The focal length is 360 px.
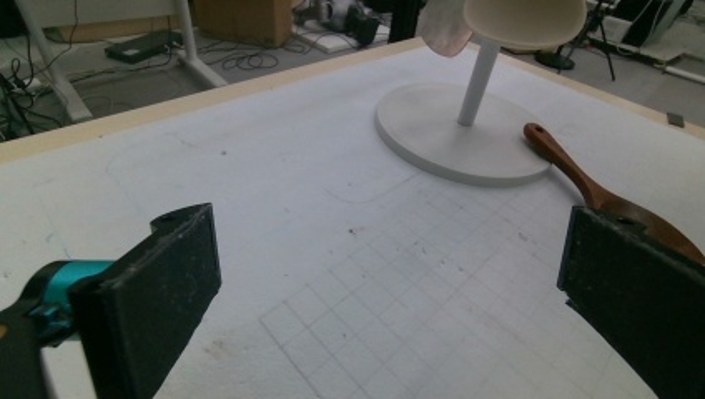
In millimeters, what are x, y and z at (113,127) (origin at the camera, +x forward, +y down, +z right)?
(367, -74, -245)

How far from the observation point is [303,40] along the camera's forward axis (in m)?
2.33

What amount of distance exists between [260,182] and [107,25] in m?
2.35

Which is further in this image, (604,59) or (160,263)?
(604,59)

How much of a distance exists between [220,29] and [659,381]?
259.2 centimetres

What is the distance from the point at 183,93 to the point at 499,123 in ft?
5.39

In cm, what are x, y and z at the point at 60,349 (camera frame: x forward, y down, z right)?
(20.1, 8.5, -16.4)

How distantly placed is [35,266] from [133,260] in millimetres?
250

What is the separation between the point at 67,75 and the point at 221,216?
78.87 inches

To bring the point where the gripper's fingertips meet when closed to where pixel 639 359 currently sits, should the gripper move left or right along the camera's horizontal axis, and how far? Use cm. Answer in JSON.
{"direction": "right", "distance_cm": 4.5}

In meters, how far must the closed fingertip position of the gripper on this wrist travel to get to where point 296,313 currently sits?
0.14

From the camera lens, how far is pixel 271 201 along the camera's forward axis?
1.006 feet

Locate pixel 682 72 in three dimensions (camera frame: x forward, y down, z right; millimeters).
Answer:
(2554, -904, 2347)

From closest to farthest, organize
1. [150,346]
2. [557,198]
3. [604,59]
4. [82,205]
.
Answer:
[150,346], [82,205], [557,198], [604,59]

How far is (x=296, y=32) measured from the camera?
2.38m

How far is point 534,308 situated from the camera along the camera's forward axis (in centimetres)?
25.3

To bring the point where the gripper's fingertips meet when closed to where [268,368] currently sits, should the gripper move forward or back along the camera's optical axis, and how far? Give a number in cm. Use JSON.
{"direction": "forward", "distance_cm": 9.2}

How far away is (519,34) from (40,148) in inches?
16.80

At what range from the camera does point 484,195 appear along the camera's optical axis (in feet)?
1.12

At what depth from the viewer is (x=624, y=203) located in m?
0.32

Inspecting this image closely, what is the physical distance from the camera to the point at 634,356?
2.72 inches

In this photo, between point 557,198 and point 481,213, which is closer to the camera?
point 481,213

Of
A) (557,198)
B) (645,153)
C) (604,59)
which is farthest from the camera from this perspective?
(604,59)

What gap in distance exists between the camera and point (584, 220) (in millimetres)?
83

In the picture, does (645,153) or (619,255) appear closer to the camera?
(619,255)

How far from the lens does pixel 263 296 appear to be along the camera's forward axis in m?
0.24

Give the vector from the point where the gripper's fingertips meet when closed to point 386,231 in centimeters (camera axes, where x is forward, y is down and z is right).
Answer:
(18.1, 1.9, 1.8)
